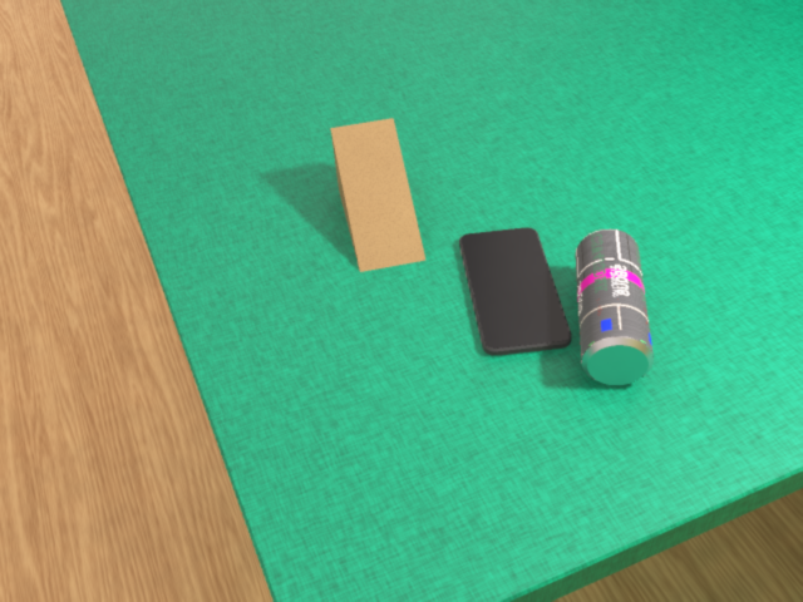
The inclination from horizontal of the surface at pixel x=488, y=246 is 0 degrees.
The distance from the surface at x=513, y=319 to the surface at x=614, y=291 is 89 mm.
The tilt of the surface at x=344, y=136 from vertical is 61 degrees.
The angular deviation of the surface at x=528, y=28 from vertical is 90 degrees.
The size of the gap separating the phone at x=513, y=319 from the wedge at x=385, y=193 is 33 mm.
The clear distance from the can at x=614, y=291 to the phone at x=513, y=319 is 11 mm.
